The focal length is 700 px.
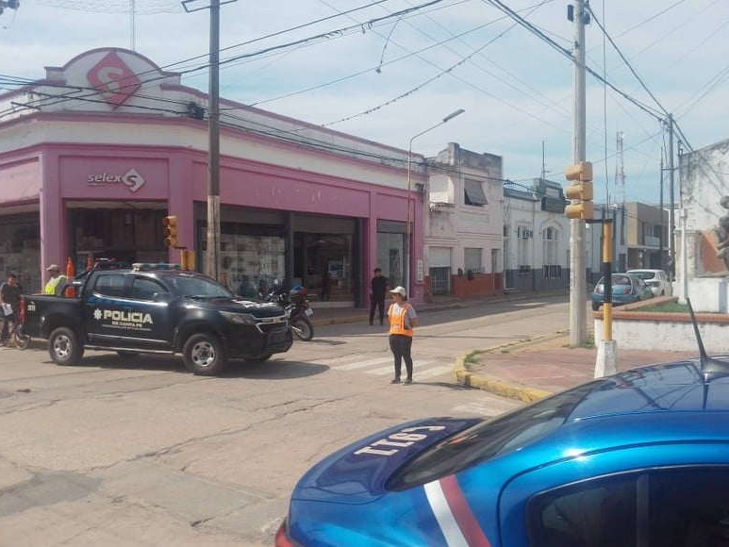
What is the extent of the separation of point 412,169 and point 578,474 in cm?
3045

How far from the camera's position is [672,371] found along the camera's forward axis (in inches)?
109

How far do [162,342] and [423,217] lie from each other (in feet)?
73.2

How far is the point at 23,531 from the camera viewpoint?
195 inches

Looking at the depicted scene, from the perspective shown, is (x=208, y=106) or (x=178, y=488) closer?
(x=178, y=488)

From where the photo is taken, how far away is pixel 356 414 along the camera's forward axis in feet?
29.4

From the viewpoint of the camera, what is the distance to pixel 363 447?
3315 mm

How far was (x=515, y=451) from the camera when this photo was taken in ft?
7.35

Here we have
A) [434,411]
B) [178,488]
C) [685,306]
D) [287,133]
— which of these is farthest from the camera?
[287,133]

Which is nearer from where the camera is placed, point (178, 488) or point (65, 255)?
point (178, 488)

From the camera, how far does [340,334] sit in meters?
19.6

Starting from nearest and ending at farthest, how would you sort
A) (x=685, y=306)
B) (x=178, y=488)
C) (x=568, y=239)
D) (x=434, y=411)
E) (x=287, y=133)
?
1. (x=178, y=488)
2. (x=434, y=411)
3. (x=685, y=306)
4. (x=287, y=133)
5. (x=568, y=239)

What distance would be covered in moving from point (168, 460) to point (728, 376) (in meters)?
5.53

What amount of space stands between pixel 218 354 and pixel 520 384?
501 centimetres

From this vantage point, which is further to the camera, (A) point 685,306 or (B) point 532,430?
(A) point 685,306

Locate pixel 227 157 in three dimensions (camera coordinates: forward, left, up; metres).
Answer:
(21.46, 4.23, 3.60)

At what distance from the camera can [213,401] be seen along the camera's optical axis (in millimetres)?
9760

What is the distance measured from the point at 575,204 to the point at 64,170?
47.5ft

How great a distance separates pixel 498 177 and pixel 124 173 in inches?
1022

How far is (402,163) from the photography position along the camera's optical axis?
1244 inches

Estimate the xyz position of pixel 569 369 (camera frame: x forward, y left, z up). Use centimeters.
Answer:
(1221, -358, -167)

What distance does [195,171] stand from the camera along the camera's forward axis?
20.5 m

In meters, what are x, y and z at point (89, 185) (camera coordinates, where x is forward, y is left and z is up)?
(19.58, 7.80, 2.50)
